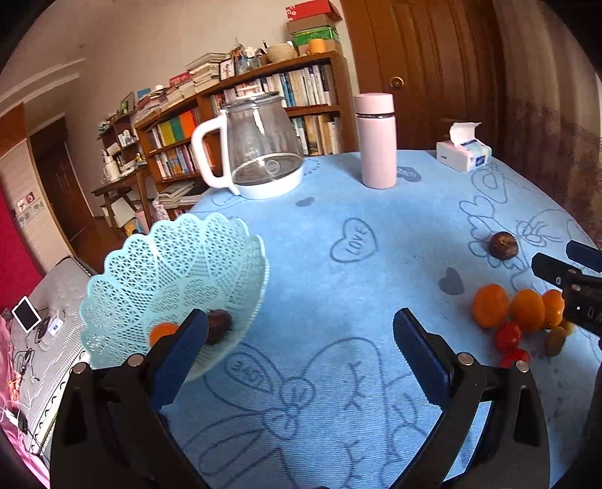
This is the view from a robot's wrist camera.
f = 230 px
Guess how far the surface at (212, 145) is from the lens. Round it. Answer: ~1.28 metres.
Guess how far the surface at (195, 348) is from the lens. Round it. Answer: ~0.09 metres.
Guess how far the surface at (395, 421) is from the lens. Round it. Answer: ~0.11 metres.
